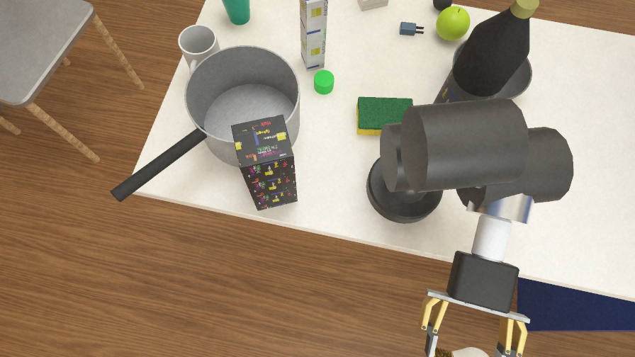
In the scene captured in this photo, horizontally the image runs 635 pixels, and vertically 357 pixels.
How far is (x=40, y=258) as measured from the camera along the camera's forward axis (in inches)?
57.71

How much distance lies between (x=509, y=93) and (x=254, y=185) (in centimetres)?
55.9

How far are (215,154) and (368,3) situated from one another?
488 mm

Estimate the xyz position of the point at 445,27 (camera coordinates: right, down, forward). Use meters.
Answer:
(0.272, -0.320, 0.828)

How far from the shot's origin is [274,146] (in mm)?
540

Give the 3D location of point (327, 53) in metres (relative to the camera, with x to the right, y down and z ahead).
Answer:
(0.021, -0.274, 0.852)

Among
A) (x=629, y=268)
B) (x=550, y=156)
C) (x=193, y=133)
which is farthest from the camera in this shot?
(x=629, y=268)

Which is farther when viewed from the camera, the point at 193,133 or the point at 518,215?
the point at 193,133

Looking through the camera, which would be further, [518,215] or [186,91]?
[186,91]

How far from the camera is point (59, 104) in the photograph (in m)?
1.712

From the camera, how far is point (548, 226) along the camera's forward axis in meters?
0.719

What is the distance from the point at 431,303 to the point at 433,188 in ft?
0.583

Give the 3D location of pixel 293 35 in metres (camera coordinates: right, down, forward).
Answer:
(-0.055, -0.318, 0.868)

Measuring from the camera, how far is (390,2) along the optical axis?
0.910m

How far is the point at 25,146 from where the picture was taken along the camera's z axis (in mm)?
1634

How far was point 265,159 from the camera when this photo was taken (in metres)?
0.533

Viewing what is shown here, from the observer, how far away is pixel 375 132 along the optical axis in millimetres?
768

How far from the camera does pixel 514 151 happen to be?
0.425m

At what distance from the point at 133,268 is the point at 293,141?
1.037m

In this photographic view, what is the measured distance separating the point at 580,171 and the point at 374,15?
54.2cm

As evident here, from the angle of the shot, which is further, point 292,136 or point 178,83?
point 178,83

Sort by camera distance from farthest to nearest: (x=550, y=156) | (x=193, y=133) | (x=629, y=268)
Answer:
1. (x=629, y=268)
2. (x=193, y=133)
3. (x=550, y=156)

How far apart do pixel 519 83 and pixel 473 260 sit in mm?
458
